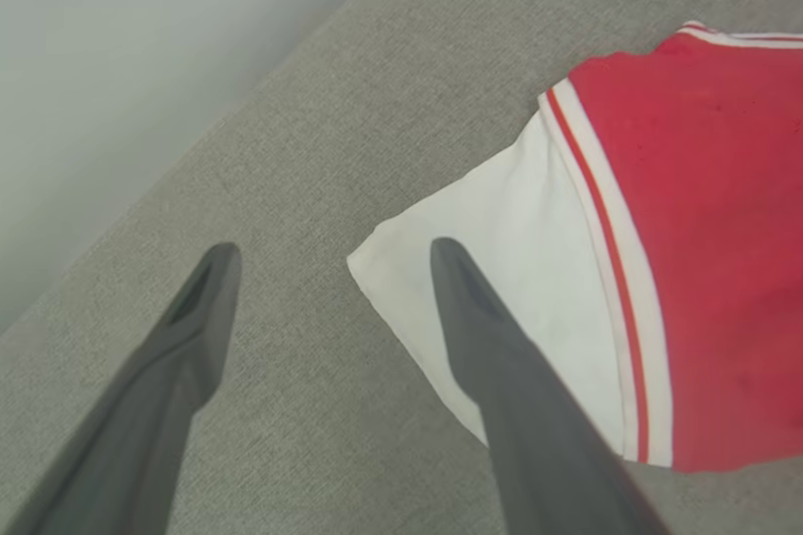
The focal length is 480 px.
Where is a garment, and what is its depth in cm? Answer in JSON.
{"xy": [720, 227], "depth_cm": 18.7}
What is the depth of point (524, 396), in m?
0.068
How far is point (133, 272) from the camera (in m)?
0.284
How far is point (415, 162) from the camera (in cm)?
25.4
